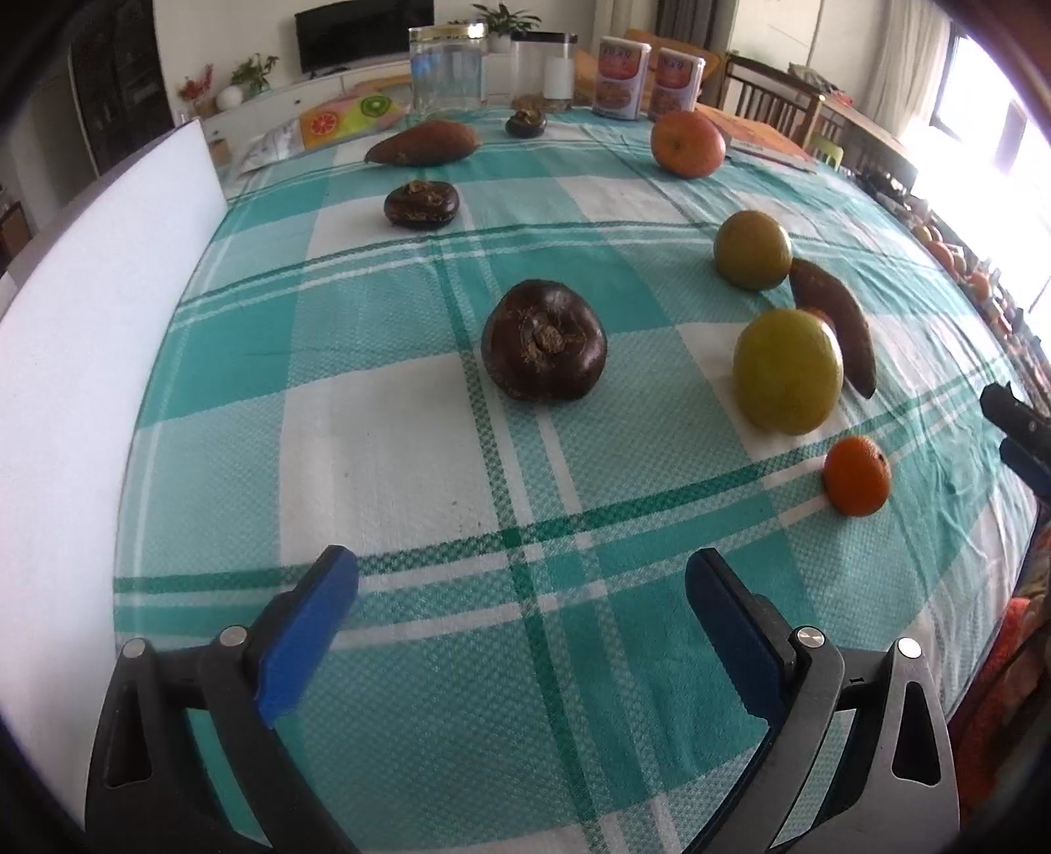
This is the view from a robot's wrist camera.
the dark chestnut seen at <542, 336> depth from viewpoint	13.7 centimetres
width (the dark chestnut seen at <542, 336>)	4.6 centimetres
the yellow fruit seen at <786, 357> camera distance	12.5 centimetres
